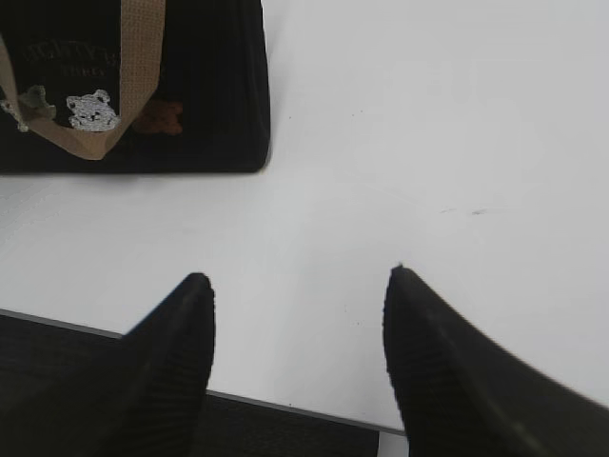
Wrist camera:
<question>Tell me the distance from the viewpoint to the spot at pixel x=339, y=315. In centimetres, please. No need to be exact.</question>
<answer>34 centimetres</answer>
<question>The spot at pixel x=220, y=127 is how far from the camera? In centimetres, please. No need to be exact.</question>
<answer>37 centimetres</answer>
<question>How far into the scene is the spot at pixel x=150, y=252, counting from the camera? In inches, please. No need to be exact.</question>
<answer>14 inches</answer>
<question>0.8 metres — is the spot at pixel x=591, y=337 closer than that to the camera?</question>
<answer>yes</answer>
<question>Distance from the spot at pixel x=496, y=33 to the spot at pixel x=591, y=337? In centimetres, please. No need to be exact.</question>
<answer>33 centimetres</answer>
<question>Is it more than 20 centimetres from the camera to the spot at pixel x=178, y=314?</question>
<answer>no</answer>
